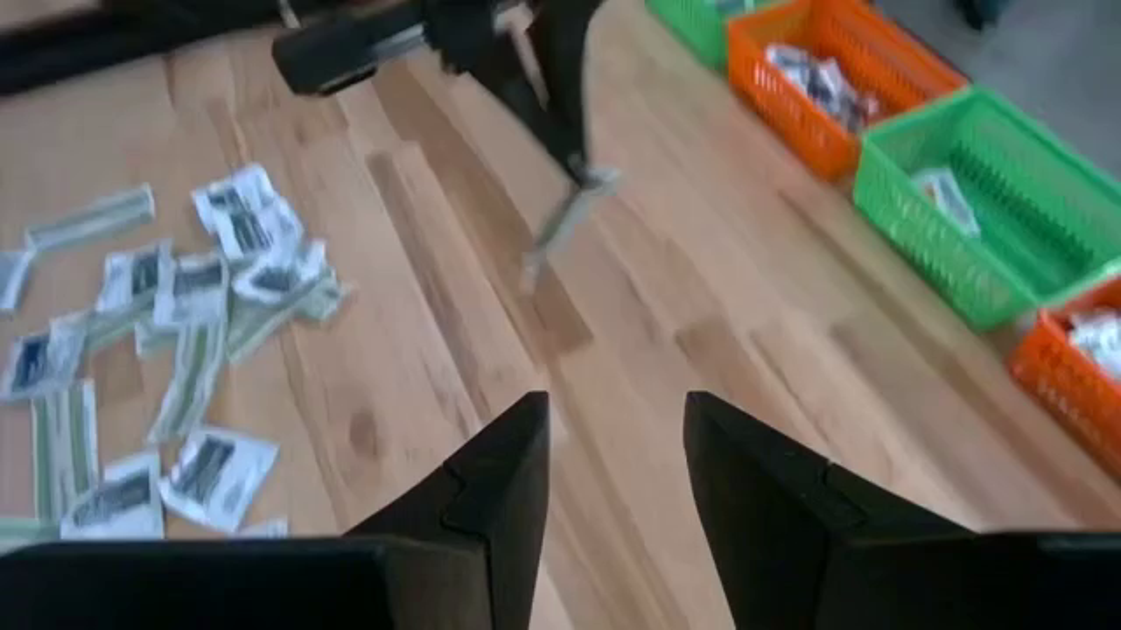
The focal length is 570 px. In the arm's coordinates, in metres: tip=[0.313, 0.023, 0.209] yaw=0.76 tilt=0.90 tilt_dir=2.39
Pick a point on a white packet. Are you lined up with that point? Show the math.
White packet: at (212, 483)
Going straight down, the gripper lands at: (623, 565)
Error right in the picture ≈ -0.230 m
Error up in the picture ≈ 0.042 m
Picture right, in the arm's axes = (cos(yaw), sin(yaw)) = (cos(0.76), sin(0.76)) = (0.725, 0.689)
Picture up, in the arm's axes = (-sin(yaw), cos(yaw)) = (-0.689, 0.725)
Move = error right × picture right + error up × picture up = -0.230 × (0.725, 0.689) + 0.042 × (-0.689, 0.725) = (-0.196, -0.128) m
New position = tip + move = (0.313, 0.023) + (-0.196, -0.128) = (0.117, -0.105) m
Distance to move = √((-0.196)² + (-0.128)²) = 0.234 m
Lined up (within 0.02 m)? 0.234 ≥ 0.02, so no
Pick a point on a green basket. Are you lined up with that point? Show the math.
Green basket: at (1044, 200)
Going straight down, the gripper lands at: (623, 565)
Error right in the picture ≈ 0.294 m
Error up in the picture ≈ 0.222 m
Picture right, in the arm's axes = (cos(yaw), sin(yaw)) = (cos(0.76), sin(0.76)) = (0.725, 0.689)
Picture up, in the arm's axes = (-sin(yaw), cos(yaw)) = (-0.689, 0.725)
Move = error right × picture right + error up × picture up = 0.294 × (0.725, 0.689) + 0.222 × (-0.689, 0.725) = (0.060, 0.364) m
New position = tip + move = (0.313, 0.023) + (0.060, 0.364) = (0.373, 0.387) m
Distance to move = √(0.060² + 0.364²) = 0.369 m
Lined up (within 0.02 m)? 0.369 ≥ 0.02, so no
